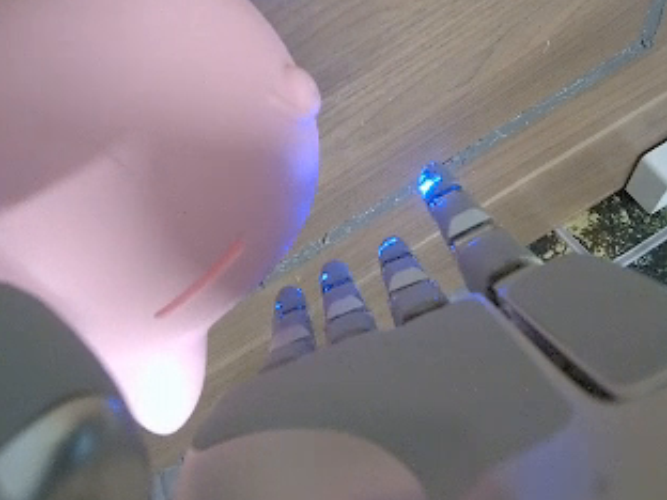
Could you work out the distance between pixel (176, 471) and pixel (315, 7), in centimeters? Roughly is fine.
57 centimeters
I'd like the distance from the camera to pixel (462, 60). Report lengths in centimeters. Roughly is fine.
29 centimeters
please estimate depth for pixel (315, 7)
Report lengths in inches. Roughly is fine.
9 inches
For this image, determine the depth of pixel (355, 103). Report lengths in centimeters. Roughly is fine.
28 centimeters
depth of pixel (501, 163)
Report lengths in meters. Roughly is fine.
0.41 meters
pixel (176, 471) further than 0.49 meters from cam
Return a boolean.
True
